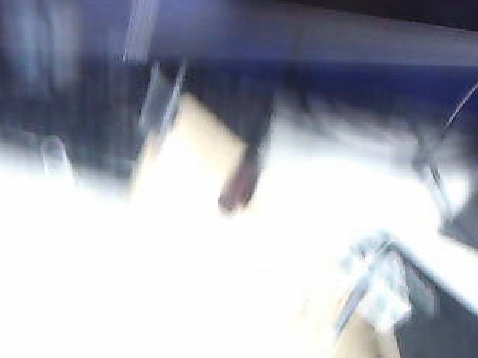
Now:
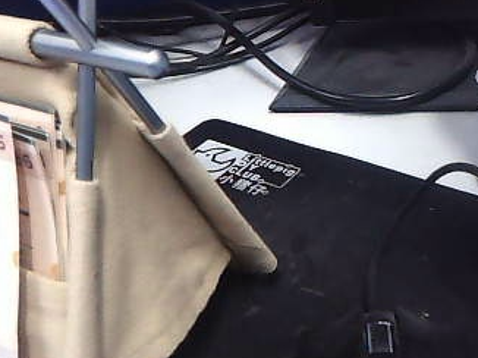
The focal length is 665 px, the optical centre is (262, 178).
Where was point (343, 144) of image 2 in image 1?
[475, 295]
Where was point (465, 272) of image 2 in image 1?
out of view
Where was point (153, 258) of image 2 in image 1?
out of view
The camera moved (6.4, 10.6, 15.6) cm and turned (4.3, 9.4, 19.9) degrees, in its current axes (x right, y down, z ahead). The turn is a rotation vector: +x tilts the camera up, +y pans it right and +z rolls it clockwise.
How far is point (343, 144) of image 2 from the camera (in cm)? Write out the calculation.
Same point in image 1: (475, 295)
Lens distortion: small
With the camera's turn undone = (475, 295) rotated by (-4.3, -9.4, -19.9) degrees = (398, 281)
Disparity in y = 281 - 144 = 137 px
Pixels from centre = 281 - 178 = 103 px
Depth = (focal length * move down - pixels from centre * move ahead) / disparity = (665 * 10.6 - 103 * 15.6) / 137 = (7049 - 1606.8) / 137 = 5442.2 / 137 = 39.7 cm
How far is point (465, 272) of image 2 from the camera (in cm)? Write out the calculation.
Same point in image 1: out of view, so can't triangulate
Estimated depth ~ 29.8 cm
